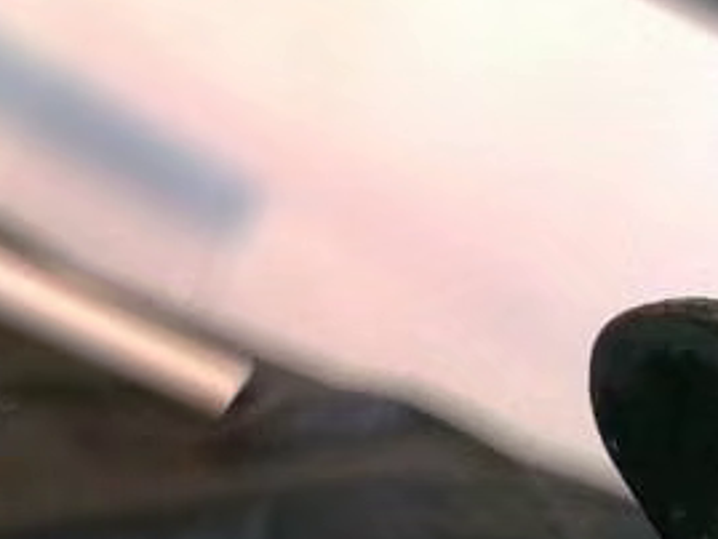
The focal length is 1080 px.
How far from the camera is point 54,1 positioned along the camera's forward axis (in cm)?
67.5

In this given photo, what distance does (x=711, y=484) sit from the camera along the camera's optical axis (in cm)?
8.8

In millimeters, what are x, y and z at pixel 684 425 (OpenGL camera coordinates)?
(25, -12, -89)

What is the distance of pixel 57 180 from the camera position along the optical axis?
69.6 centimetres

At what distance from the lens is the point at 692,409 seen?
0.09 meters

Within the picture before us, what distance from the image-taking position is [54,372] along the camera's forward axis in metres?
0.47

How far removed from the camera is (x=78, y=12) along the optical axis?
67.8 centimetres

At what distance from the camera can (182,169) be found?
27.43 inches

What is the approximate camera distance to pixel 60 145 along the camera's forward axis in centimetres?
68.7

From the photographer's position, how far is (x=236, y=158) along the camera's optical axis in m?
0.70
